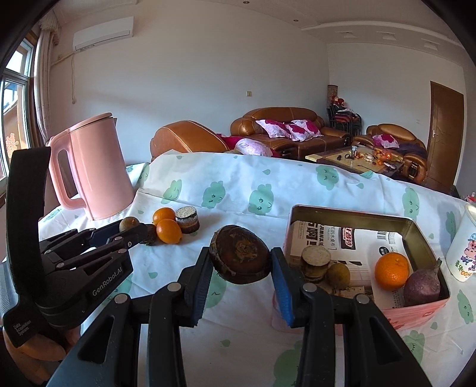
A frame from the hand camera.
Treating the image as a 2D array with row 0 at the bottom, is the pink kettle at column 103, row 183 in a higher-numbered row than the dark brown fruit at column 240, row 255?
Yes
Reading the picture upward from its lower edge, which comes last, the pink kettle at column 103, row 183 or the dark brown fruit at column 240, row 255?
The pink kettle
Which border of the frame, right or left, lies nearest the pink kettle at column 103, row 183?
Left
Which side edge of the image is the pink kettle at column 103, row 183 not close to, left or right?
Right
